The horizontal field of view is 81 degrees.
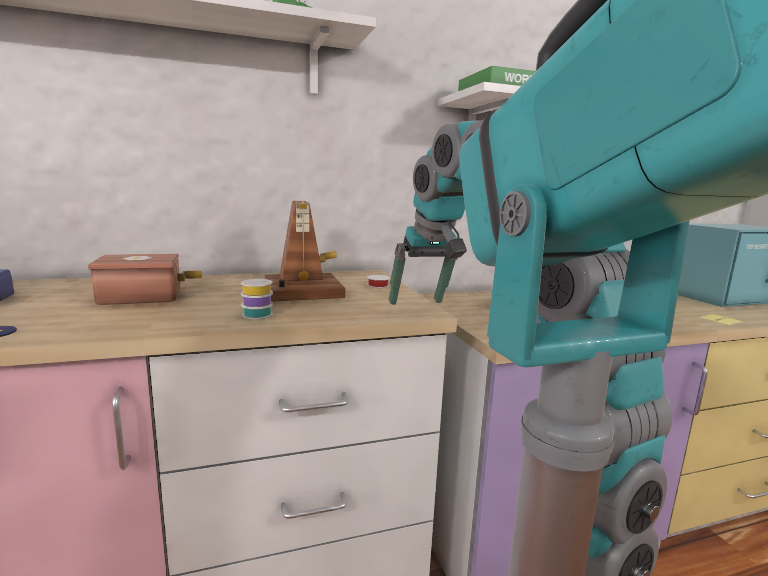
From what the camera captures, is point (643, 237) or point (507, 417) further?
point (507, 417)

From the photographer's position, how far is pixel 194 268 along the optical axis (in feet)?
3.936

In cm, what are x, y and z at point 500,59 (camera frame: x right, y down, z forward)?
(34.5, -67.6, 132.3)

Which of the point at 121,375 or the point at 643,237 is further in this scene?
the point at 121,375

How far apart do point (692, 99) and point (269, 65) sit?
116.4cm

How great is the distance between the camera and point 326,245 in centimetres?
129.5

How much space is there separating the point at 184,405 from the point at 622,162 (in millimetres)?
790

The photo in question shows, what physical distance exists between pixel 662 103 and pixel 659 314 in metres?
0.161

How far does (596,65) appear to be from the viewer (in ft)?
0.696

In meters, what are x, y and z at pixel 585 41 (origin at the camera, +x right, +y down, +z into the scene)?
(0.099, -0.121, 0.220)

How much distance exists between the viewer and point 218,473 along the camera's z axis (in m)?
0.838

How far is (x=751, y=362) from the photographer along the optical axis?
124.1 cm

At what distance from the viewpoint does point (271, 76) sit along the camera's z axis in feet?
3.765

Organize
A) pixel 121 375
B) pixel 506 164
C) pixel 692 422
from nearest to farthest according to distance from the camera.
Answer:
pixel 506 164, pixel 121 375, pixel 692 422

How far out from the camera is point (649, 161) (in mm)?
191

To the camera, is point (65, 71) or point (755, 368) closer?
point (65, 71)

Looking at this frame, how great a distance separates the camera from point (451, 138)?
23.85 inches

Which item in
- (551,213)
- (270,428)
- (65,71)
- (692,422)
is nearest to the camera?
(551,213)

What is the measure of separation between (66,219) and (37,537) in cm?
69.7

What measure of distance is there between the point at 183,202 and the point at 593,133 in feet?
3.719

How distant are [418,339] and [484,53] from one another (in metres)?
0.912

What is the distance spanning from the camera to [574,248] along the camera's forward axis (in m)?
0.296

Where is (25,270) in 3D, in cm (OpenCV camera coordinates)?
(-86.9, -4.2, 108.3)
